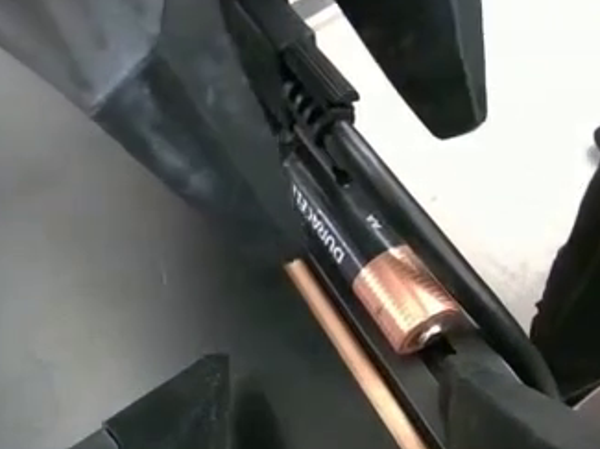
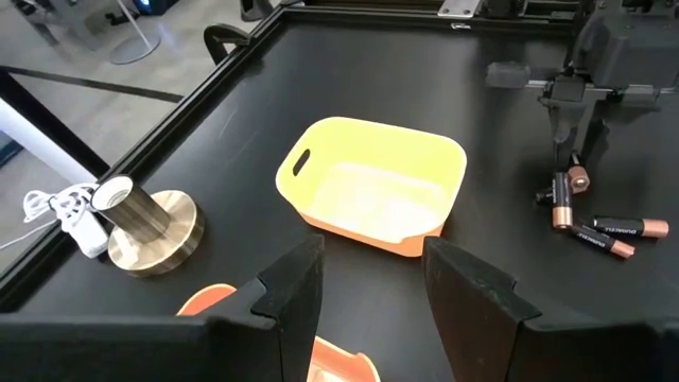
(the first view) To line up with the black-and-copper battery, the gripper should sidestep right.
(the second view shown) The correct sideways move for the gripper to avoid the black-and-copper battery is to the left.
